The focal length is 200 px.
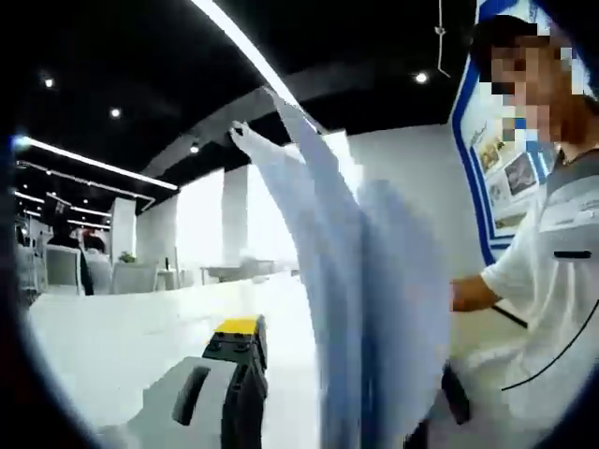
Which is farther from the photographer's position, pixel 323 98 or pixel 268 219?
pixel 268 219

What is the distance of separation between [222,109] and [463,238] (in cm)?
349.5

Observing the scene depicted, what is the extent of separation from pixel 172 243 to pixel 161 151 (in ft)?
7.536

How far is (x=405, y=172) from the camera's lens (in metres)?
2.351

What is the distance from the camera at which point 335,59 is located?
153.2 centimetres

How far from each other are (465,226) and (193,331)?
270.7cm

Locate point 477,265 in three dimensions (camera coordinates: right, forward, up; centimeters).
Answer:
(202.5, 184.8, -50.4)

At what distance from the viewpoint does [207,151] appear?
2.867 m

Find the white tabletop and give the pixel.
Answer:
[112, 337]

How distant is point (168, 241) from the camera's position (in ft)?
12.633

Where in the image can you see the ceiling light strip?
[243,42]

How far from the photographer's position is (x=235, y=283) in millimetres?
1231

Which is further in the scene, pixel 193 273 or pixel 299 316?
pixel 193 273

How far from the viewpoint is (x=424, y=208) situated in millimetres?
2211

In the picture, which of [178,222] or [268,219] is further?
[178,222]

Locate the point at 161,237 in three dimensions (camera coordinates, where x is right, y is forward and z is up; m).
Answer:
(-4.142, 4.034, -0.315)

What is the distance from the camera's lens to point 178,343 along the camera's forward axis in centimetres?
26.5

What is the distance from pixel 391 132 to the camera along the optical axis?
2.485 metres

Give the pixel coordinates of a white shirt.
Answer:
[552,281]

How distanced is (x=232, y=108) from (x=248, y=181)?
1.391 meters
